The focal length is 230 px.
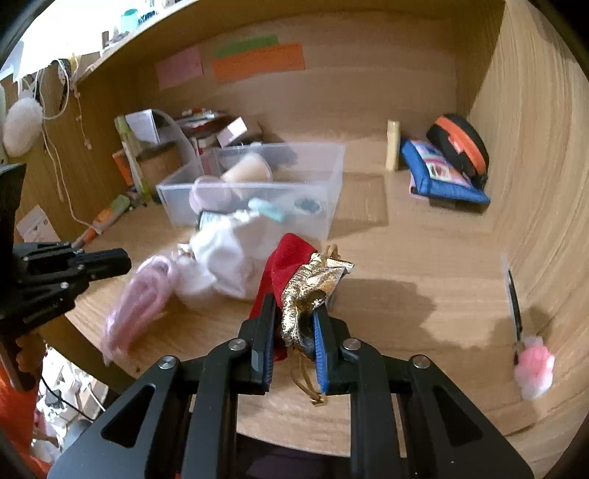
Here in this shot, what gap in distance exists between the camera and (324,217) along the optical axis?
25.0 centimetres

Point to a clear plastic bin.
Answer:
[331, 177]

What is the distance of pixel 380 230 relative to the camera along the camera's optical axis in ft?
0.904

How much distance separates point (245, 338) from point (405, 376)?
0.200ft

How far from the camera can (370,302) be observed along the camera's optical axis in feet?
0.644

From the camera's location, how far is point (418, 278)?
0.208 m

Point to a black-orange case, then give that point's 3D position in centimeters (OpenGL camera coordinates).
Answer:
[460, 143], at (24.9, 14.9, -24.1)

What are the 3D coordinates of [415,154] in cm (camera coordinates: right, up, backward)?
(20.5, 15.0, -31.5)

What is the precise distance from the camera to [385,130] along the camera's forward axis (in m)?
0.400

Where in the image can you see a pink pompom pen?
[529, 357]

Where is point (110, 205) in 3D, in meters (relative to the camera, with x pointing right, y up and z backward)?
(-0.431, 0.095, -0.410)

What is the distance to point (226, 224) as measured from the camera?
7.60 inches

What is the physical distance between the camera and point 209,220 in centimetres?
25.3

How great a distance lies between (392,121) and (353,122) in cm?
8.5

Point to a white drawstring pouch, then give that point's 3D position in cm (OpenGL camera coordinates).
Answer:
[228,262], at (-5.3, -1.4, -18.5)

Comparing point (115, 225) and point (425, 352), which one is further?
point (115, 225)

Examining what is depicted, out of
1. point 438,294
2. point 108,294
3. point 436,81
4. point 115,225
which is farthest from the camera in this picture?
point 115,225

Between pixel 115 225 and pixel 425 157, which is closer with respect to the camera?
pixel 425 157

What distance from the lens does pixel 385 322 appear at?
17.8 cm

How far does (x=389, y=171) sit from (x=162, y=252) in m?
0.436

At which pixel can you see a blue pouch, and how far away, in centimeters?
(441,177), 26.3 centimeters

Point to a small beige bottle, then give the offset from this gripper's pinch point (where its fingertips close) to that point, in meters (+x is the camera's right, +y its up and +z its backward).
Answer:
(392, 146), offset (0.190, 0.224, -0.242)

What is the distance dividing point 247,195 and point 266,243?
7.7cm
